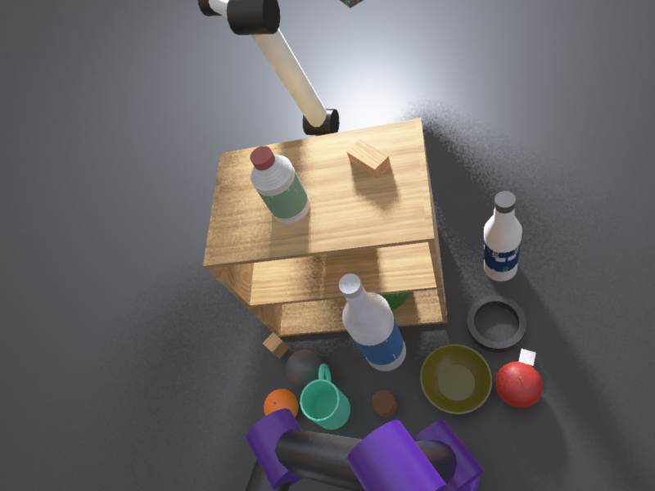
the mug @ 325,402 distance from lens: 91 cm
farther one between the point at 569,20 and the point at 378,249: the point at 569,20
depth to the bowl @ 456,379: 86 cm
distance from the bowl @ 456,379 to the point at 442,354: 5 cm
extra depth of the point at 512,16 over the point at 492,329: 36 cm
